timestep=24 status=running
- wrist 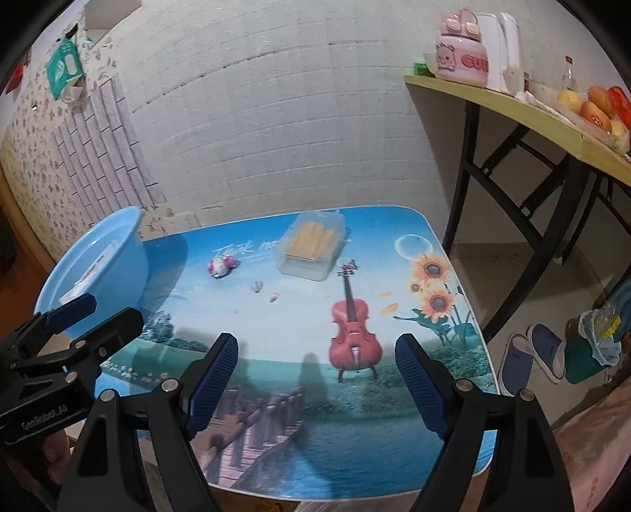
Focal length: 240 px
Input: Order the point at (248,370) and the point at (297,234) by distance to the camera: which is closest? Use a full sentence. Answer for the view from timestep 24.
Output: The nearer to the camera, of the point at (248,370) and the point at (297,234), is the point at (248,370).
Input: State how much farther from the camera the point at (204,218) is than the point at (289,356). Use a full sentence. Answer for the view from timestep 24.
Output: Depth-wise, the point at (204,218) exceeds the point at (289,356) by 26.5 inches.
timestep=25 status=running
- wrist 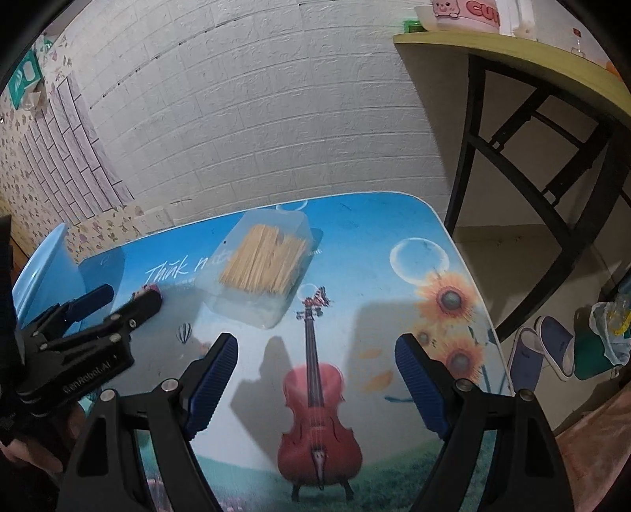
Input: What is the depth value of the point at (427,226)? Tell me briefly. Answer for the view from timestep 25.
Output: The point at (427,226) sits 7.9 inches from the camera.
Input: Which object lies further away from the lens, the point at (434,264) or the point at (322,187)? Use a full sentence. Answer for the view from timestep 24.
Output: When the point at (434,264) and the point at (322,187) are compared by camera distance, the farther is the point at (322,187).
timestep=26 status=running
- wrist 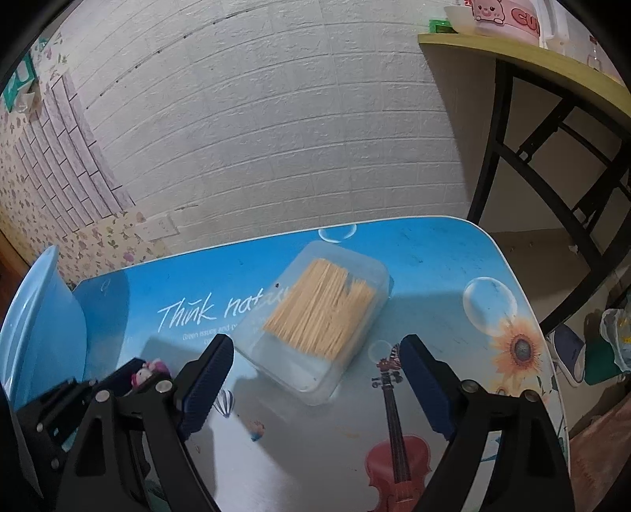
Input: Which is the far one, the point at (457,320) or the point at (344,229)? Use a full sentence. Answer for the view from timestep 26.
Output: Looking at the point at (457,320) and the point at (344,229), the one further back is the point at (344,229).
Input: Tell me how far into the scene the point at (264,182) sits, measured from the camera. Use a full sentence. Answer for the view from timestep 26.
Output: Relative to the camera, the point at (264,182) sits at a depth of 24.6 inches.
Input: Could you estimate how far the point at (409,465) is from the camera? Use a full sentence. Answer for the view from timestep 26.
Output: The z-distance from the camera to the point at (409,465) is 3.6 inches.
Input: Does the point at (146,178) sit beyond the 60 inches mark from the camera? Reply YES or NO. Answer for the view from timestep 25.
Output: NO
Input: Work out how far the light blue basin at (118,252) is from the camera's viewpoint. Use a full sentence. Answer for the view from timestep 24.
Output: The distance from the camera to the light blue basin at (118,252) is 8.0 inches.
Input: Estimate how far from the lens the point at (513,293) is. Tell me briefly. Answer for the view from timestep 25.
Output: The depth of the point at (513,293) is 27.3 inches.
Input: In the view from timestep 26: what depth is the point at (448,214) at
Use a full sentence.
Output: By my estimate, the point at (448,214) is 27.8 inches from the camera.
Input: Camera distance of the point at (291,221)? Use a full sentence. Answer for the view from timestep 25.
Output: The range from the camera to the point at (291,221) is 7.8 inches.
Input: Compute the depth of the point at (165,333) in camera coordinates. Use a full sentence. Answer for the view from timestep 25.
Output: The point at (165,333) appears at a camera distance of 6.6 inches.
